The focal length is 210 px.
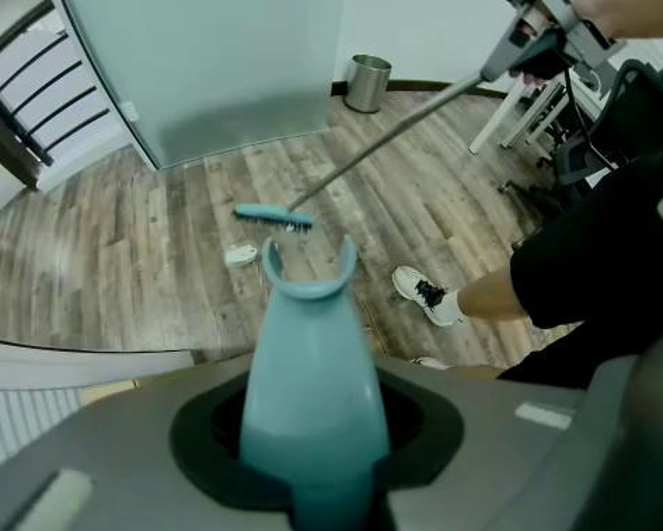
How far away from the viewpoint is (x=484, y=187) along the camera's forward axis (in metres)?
1.058

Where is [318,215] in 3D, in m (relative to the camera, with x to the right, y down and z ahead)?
(-0.050, -0.204, 0.832)

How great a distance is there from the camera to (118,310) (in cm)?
58.0

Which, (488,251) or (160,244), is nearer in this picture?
(160,244)

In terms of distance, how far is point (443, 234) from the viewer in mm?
895

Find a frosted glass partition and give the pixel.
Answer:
(198, 16)

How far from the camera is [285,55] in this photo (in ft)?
1.840

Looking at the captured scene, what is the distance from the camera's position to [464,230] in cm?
92.4

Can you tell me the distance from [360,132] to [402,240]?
67.6 centimetres

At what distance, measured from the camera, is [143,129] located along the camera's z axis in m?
0.572

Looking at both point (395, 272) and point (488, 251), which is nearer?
point (395, 272)

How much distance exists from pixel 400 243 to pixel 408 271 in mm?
145

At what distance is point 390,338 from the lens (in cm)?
72.4

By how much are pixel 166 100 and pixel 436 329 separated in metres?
1.370

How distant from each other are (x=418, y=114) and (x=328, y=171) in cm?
70.7

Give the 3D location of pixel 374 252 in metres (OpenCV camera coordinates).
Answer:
(0.169, -0.048, 0.816)

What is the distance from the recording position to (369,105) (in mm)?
1073

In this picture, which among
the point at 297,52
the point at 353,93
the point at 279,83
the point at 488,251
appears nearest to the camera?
the point at 297,52
